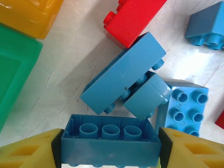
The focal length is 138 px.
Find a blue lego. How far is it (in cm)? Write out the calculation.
Position in the image: (110, 141)
Opposite edges: (60, 139), (161, 144)
Apparent size = sqrt((161 - 60)^2 + (144 - 139)^2) = 101 px
True size ≈ 5.9 cm
Depth = focal length * true size / apparent size = 138 * 5.9 / 101 = 8.1 cm
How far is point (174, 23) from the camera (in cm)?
11.6
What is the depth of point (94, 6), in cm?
11.0
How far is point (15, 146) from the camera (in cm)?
6.8
